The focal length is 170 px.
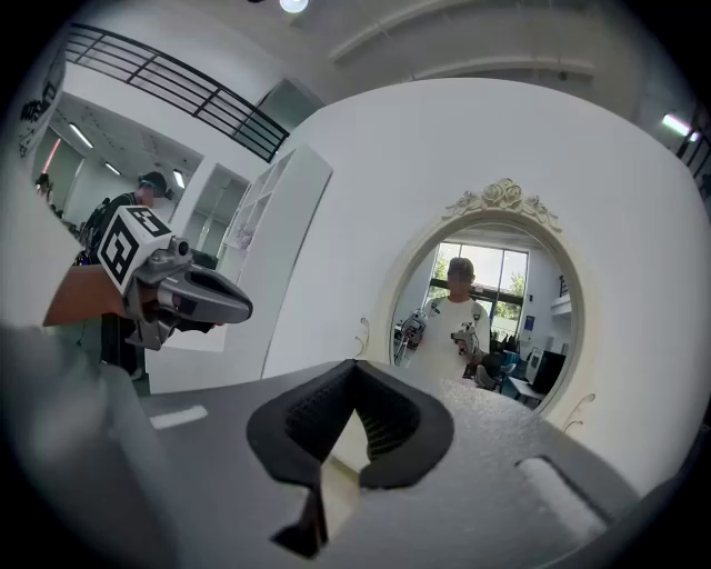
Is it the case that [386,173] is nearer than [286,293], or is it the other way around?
[386,173]

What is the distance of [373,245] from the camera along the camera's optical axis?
554 millimetres

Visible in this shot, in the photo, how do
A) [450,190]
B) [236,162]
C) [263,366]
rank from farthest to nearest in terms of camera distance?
[236,162]
[263,366]
[450,190]

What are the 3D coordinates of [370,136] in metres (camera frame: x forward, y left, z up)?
(0.753, -0.081, 0.796)

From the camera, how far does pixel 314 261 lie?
2.450 feet

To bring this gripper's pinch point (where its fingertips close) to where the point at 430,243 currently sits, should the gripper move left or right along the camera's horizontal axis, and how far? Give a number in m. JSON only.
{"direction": "right", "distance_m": 0.209}

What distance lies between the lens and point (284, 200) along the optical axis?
0.74m

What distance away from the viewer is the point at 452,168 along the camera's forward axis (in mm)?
424

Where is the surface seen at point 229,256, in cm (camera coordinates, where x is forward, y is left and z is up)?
(110.8, 97.2, 19.0)

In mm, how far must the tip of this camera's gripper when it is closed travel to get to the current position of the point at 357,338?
389

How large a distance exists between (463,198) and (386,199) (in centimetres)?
27.4

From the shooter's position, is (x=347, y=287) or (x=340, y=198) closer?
(x=347, y=287)

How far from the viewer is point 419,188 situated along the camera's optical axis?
1.592 ft

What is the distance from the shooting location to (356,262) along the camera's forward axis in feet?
1.92

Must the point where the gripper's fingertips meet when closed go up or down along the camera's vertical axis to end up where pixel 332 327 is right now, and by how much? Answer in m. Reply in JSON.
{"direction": "down", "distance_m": 0.115}

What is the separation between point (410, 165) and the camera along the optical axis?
1.740 ft

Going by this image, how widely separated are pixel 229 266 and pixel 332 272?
1.00 metres

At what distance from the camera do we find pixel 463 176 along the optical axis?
39.7 centimetres

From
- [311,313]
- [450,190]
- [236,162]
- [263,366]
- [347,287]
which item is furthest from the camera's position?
[236,162]

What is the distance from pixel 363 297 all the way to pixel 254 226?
2.367 feet

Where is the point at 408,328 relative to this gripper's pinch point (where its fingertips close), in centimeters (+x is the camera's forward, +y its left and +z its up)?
(33.6, -15.2, -7.9)

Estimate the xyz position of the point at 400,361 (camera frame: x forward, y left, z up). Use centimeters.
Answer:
(42.9, -12.4, -22.4)

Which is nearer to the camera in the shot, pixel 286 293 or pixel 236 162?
pixel 286 293

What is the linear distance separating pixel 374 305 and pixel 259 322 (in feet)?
2.07

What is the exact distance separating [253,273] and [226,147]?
269.6 centimetres

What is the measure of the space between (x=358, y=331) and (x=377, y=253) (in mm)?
256

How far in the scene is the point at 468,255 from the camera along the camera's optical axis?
0.40 m
